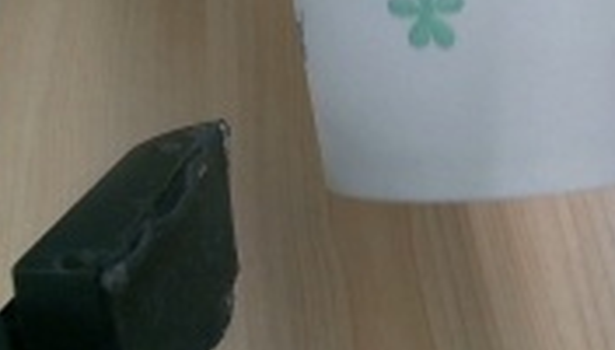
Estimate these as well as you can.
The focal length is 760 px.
Query: If you stretched a string from pixel column 186, row 50 straight to pixel column 379, row 208, how long would it be? Measure in meters. Reply in plain English.
Result: Between pixel column 186, row 50 and pixel column 379, row 208, the distance is 0.092 m.
Query: Please report the distance between the lens and pixel column 106, row 47. Measure in meters. Reply in plain English.
Result: The range from the camera to pixel column 106, row 47 is 0.275 m.
Query: Does the camera see pixel column 186, row 50 from a shorter distance than pixel column 435, row 341?
Result: No.
Query: Give me the range from the camera to pixel column 281, row 85. Measure in meters. Reply in plain English.
Result: Pixel column 281, row 85 has a depth from the camera of 0.249 m.
